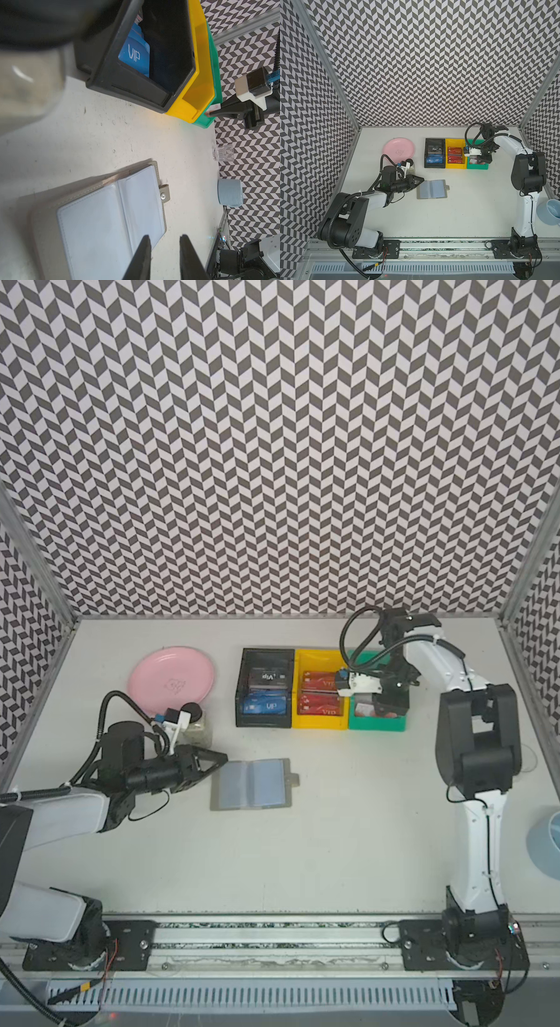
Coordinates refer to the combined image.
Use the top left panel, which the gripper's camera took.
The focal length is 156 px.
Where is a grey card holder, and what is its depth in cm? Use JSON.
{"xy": [106, 218], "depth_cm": 14.1}
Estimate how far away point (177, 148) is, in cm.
32.4
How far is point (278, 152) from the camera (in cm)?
67.6
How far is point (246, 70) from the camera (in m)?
0.701
